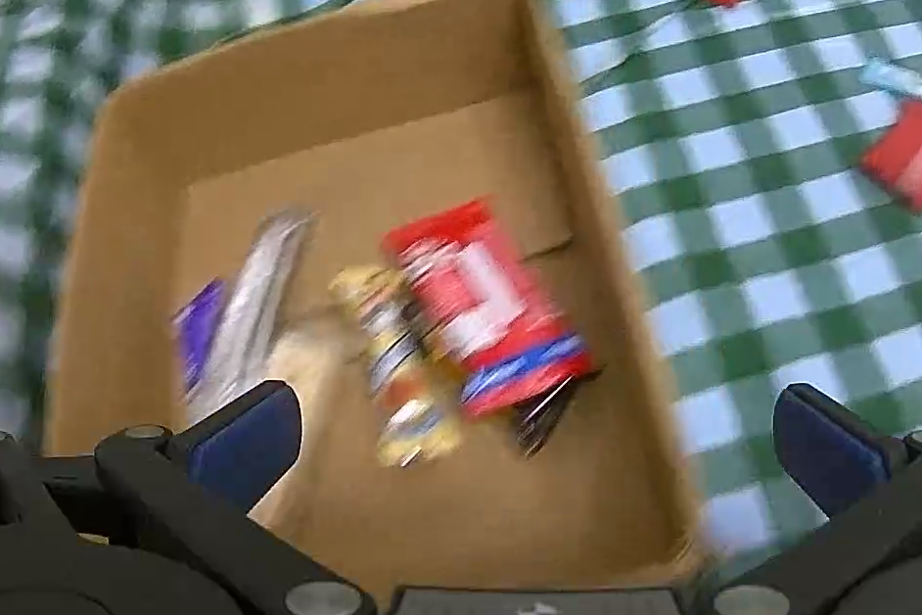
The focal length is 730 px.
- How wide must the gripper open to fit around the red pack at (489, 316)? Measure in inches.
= 2.5
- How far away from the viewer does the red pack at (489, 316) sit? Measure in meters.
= 0.361
